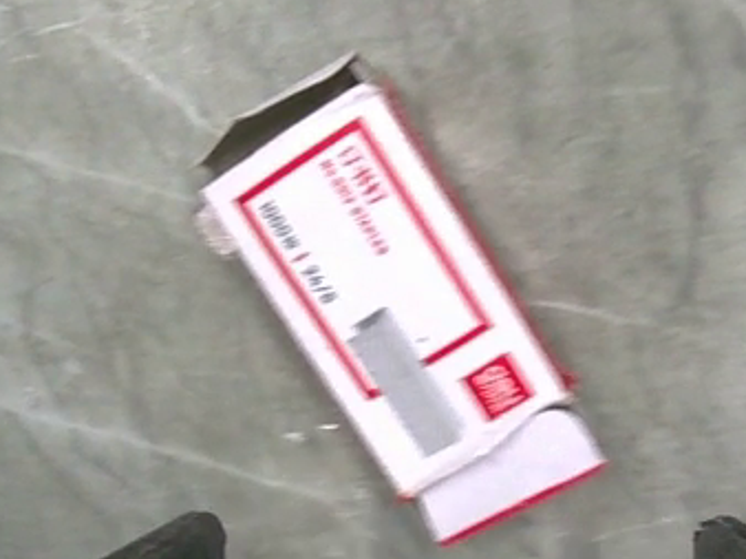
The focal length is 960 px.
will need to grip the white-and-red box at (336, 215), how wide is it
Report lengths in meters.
roughly 0.038 meters
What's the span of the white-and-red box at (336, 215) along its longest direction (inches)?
roughly 3.4 inches
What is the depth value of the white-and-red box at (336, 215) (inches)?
roughly 6.5 inches
